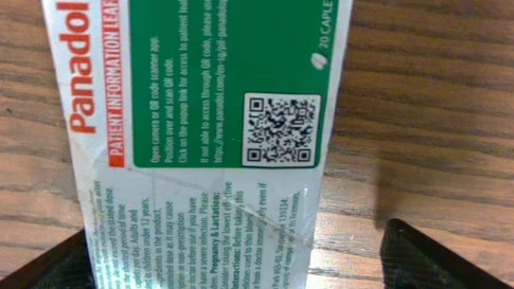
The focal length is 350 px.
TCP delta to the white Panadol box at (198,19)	1 cm left; 6 cm up; 1 cm back
